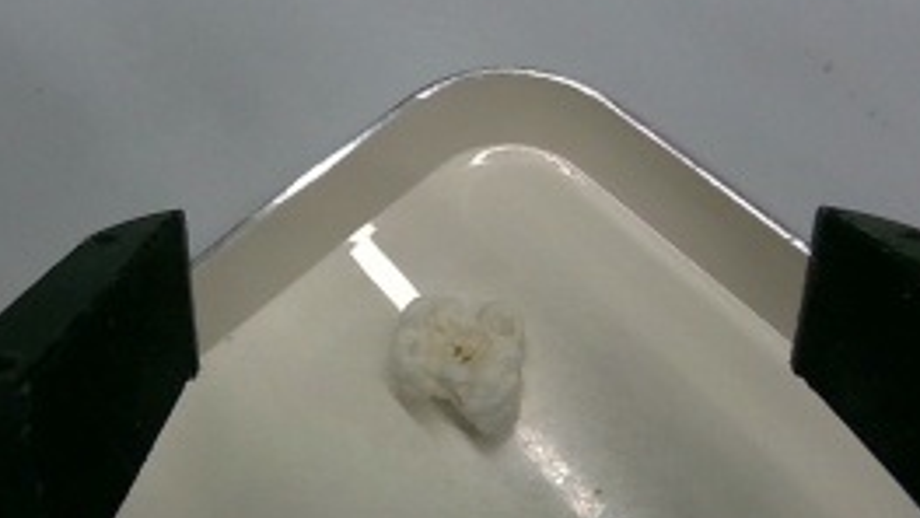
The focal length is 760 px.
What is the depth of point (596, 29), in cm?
18.8
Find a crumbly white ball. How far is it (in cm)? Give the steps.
Pixel: (460, 337)
Edge pixels: (389, 360), (518, 371)
Size in pixels = √((518 - 389)² + (371 - 360)²) = 129 px
Actual size ≈ 2.3 cm
Depth = focal length · actual size / size in pixels = 760 · 2.3 / 129 = 13.6 cm
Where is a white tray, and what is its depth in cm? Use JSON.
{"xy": [680, 495], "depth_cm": 13.0}
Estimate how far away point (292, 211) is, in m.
0.152
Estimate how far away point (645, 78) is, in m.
0.179
